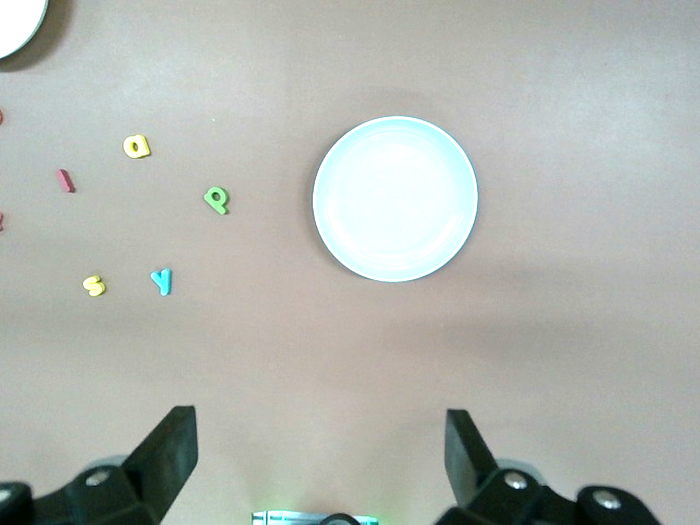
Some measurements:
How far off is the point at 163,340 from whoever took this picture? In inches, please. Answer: 22.9
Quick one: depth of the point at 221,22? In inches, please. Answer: 19.0
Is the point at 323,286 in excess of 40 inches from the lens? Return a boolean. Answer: false
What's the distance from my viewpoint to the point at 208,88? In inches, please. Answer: 19.7
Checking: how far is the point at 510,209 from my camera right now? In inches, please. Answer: 21.2
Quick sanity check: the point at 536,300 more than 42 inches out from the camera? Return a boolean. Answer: false
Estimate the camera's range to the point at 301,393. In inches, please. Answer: 23.7
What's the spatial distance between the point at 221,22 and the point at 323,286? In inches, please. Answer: 13.3
